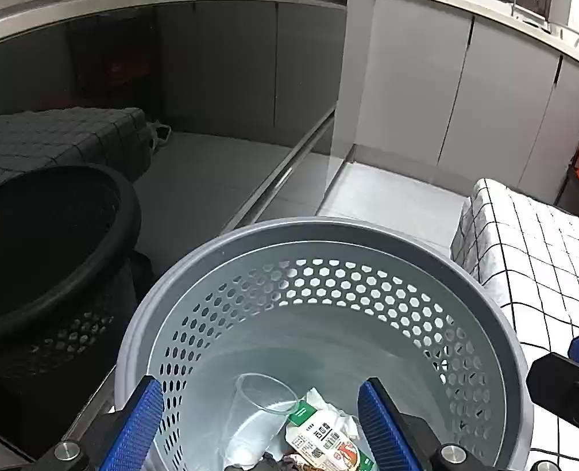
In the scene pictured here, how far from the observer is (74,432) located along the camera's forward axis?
0.195m

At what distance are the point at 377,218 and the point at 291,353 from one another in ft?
2.840

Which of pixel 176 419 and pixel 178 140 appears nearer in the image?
pixel 176 419

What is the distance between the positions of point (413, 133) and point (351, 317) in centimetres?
115.9

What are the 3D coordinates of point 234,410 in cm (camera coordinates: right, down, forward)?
(-5.9, 19.0, 34.8)

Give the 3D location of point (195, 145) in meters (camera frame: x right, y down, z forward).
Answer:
(-0.081, -0.081, 0.298)

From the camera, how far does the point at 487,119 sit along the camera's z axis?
113.9 centimetres

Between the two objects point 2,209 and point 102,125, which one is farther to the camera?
point 102,125

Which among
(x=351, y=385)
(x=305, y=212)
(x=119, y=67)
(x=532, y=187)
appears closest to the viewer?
(x=119, y=67)

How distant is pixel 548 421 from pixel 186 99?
1.214 feet

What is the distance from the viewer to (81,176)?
0.601ft

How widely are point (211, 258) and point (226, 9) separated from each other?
223 millimetres

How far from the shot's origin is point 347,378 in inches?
14.65

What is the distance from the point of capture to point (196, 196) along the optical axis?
0.328 meters

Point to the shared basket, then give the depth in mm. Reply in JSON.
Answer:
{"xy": [508, 367], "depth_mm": 194}

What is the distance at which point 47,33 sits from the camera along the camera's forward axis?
0.393 feet

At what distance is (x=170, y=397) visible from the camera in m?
0.223

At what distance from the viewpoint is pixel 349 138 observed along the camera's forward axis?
4.083 feet
